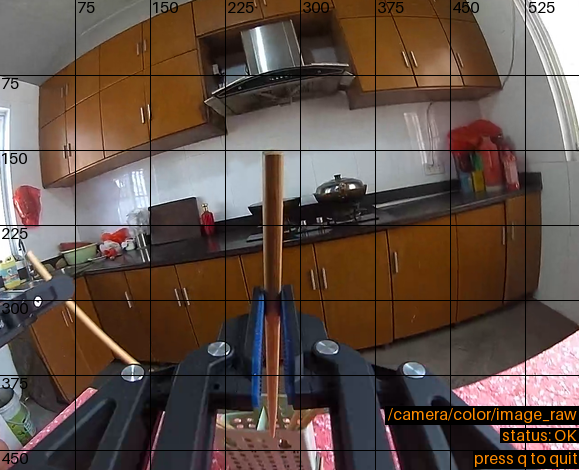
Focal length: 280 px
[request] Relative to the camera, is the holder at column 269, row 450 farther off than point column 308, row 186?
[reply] no
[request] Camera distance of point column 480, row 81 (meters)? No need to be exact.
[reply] 1.4 meters
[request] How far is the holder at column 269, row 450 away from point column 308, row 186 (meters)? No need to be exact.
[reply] 1.8 meters
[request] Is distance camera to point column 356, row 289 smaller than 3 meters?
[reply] yes
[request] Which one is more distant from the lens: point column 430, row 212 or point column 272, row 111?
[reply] point column 272, row 111
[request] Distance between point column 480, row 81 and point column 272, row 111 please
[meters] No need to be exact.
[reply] 1.5 meters
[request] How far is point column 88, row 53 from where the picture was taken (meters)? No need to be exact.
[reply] 1.5 meters
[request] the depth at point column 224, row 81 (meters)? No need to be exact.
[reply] 1.8 meters
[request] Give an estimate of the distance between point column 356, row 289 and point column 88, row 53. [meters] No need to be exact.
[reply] 2.6 meters
